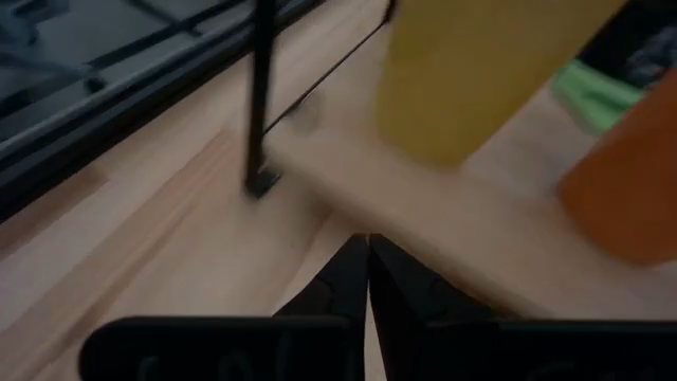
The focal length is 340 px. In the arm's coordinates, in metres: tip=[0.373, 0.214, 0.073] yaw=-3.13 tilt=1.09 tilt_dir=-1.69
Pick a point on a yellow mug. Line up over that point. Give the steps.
Yellow mug: pixel (475, 73)
Where the gripper would land: (322, 337)
Error right in the picture ≈ 0.044 m
Error up in the picture ≈ 0.081 m
Picture right, in the arm's axes = (cos(yaw), sin(yaw)) = (cos(-3.13), sin(-3.13)) = (-1.000, -0.012)
Picture up, in the arm's axes = (-sin(yaw), cos(yaw)) = (0.012, -1.000)
Move = error right · picture right + error up · picture up = 0.044 · (-1.000, -0.012) + 0.081 · (0.012, -1.000) = (-0.043, -0.082) m
Goal = tip + move = (0.373, 0.214) + (-0.043, -0.082) = (0.330, 0.132) m
Distance to move = √((-0.043)² + (-0.082)²) = 0.093 m
Lined up before the move (within 0.02 m)? 0.093 ≥ 0.02, so no
